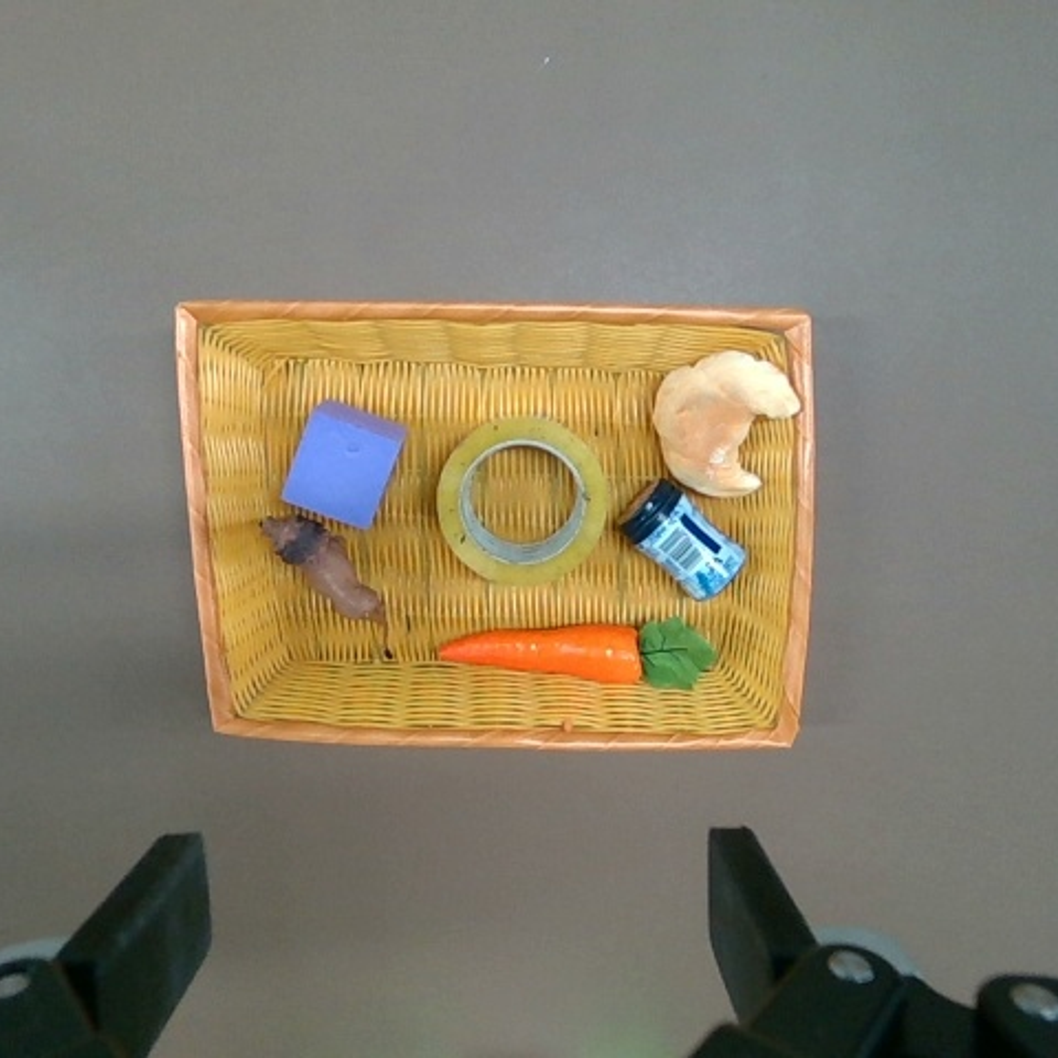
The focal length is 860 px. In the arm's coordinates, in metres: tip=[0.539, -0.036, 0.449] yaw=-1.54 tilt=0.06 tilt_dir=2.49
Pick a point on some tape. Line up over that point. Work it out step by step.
Tape: at (503, 560)
Where the gripper would land: (519, 513)
Gap right in the picture: about -0.010 m
Gap up in the picture: about -0.026 m
Picture right, in the arm's axes = (cos(yaw), sin(yaw)) = (cos(-1.54), sin(-1.54)) = (0.031, -1.000)
Picture up, in the arm's axes = (-sin(yaw), cos(yaw)) = (1.000, 0.031)
Move = gap right * picture right + gap up * picture up = -0.010 * (0.031, -1.000) + (-0.026) * (1.000, 0.031) = (-0.026, 0.009) m
Target = tip + move = (0.539, -0.036) + (-0.026, 0.009) = (0.513, -0.027) m
Distance to move = sqrt((-0.026)^2 + 0.009^2) = 0.028 m
Lined up before the move (within 0.02 m)? 0.028 >= 0.02, so no
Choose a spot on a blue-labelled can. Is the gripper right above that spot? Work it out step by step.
Blue-labelled can: at (660, 523)
Where the gripper would land: (519, 513)
Gap right in the picture: about 0.093 m
Gap up in the picture: about -0.002 m
Picture right, in the arm's axes = (cos(yaw), sin(yaw)) = (cos(-1.54), sin(-1.54)) = (0.031, -1.000)
Picture up, in the arm's axes = (-sin(yaw), cos(yaw)) = (1.000, 0.031)
Move = gap right * picture right + gap up * picture up = 0.093 * (0.031, -1.000) + (-0.002) * (1.000, 0.031) = (0.001, -0.093) m
Target = tip + move = (0.539, -0.036) + (0.001, -0.093) = (0.540, -0.129) m
Distance to move = sqrt(0.001^2 + (-0.093)^2) = 0.093 m
Lined up (within 0.02 m)? 0.093 >= 0.02, so no
